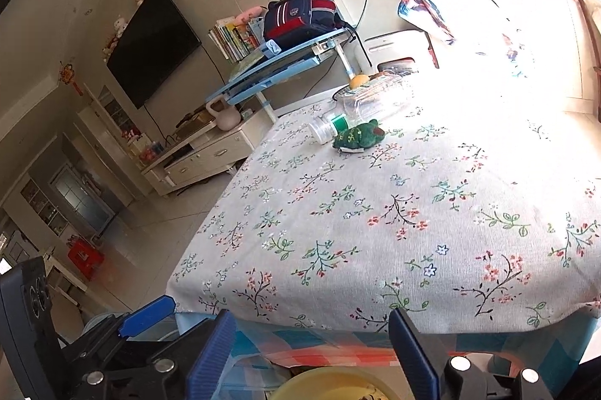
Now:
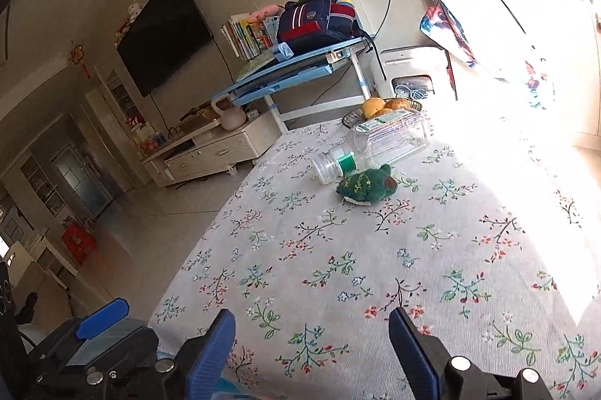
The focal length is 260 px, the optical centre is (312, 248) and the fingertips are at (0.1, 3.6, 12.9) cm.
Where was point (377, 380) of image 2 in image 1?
[387, 267]
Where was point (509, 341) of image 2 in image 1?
[499, 222]
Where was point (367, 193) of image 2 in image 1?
[359, 140]
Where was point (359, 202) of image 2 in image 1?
[353, 150]
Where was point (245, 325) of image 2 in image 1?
[261, 256]
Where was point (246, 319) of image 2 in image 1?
[262, 251]
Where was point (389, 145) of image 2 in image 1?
[376, 108]
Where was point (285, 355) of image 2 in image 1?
[301, 268]
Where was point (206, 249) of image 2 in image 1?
[219, 213]
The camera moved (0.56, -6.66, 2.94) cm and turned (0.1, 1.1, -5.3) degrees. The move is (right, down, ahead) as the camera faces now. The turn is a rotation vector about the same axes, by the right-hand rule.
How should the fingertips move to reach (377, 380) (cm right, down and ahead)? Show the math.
Same point in image 1: (387, 267)
Lens distortion: too large to triangulate
Estimated depth ≈ 14.9 cm
Right of the camera ≈ 4.2 cm
Down from the camera ≈ 8.6 cm
From the fingertips = (right, down, depth) − fingertips = (4.2, 8.6, 14.9) − (0.1, 3.6, 12.9) = (4.1, 5.0, 2.0) cm
Between the fingers? no
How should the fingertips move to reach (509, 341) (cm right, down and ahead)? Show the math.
Same point in image 1: (499, 222)
Lens distortion: too large to triangulate
Estimated depth ≈ 12.4 cm
Right of the camera ≈ 12.7 cm
Down from the camera ≈ 6.1 cm
From the fingertips = (right, down, depth) − fingertips = (12.7, 6.1, 12.4) − (0.1, 3.6, 12.9) = (12.6, 2.5, -0.5) cm
Between the fingers? no
